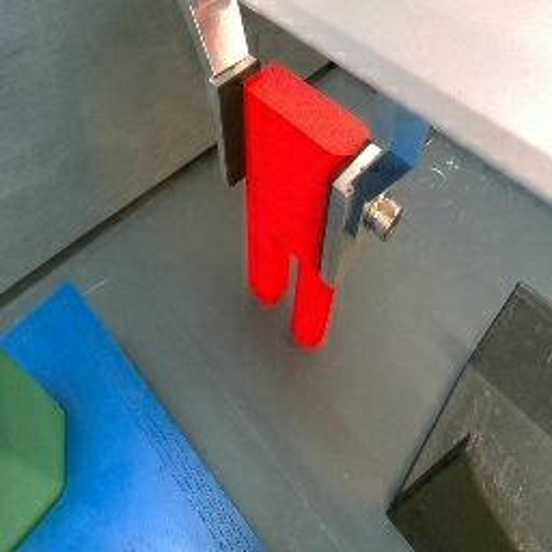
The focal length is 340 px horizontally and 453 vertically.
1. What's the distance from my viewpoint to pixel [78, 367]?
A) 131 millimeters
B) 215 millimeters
A)
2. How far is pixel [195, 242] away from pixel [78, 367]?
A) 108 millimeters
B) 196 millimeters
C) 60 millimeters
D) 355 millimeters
A)
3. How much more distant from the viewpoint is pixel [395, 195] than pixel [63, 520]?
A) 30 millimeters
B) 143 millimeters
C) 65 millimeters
B)
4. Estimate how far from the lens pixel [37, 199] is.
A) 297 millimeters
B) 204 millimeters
B)
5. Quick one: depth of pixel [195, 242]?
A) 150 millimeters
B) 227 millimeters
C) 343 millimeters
B)
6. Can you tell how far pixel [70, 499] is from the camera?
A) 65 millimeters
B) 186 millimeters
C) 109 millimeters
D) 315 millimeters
C)
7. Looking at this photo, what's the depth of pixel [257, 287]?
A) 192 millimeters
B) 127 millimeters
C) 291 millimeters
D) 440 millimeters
A)
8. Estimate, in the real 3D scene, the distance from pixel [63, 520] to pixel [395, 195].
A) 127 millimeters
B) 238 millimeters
B)
